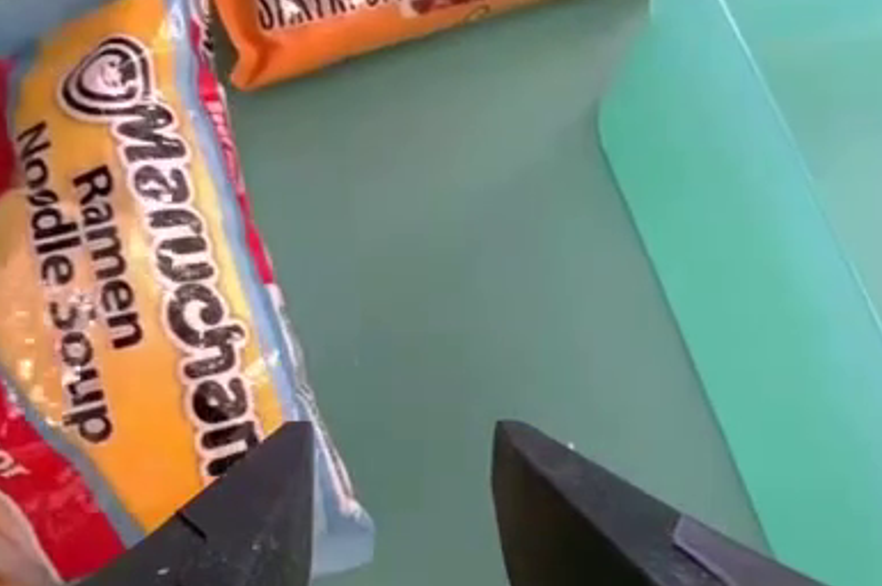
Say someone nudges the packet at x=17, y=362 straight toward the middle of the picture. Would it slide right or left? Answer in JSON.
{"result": "right"}
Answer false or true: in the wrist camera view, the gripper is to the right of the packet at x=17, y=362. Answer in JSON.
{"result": "true"}
